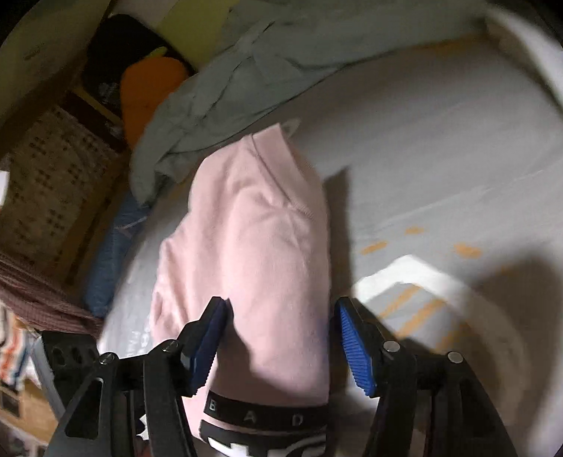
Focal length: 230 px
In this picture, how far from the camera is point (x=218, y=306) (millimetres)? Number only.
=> 101
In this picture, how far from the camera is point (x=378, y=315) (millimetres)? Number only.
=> 93
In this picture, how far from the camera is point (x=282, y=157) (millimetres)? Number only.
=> 137
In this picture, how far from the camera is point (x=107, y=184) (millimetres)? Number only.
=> 871
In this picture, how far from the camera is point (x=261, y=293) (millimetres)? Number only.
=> 102
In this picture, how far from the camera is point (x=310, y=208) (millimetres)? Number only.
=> 123
